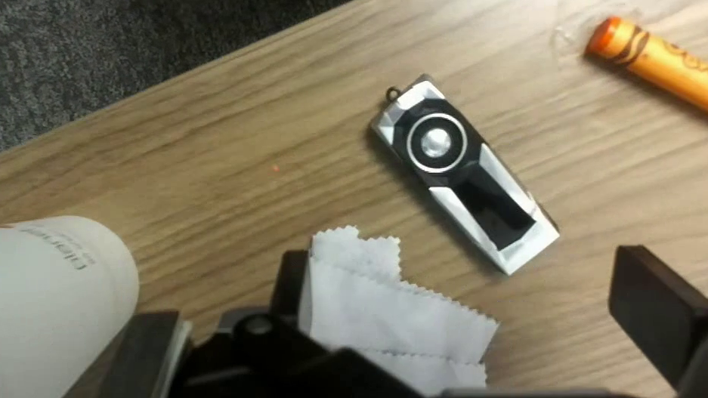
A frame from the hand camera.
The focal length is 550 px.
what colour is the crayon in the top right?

orange

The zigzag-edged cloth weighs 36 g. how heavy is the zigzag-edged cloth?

36 g

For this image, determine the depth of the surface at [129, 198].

Looks like 0.248 meters.

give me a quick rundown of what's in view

A wood-grain surface with a silver and black USB stick, part of an orange crayon, a white zigzag-edged cloth near the black gripper and a white rounded object at the left.

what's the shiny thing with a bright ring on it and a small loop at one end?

looks like a USB flash drive

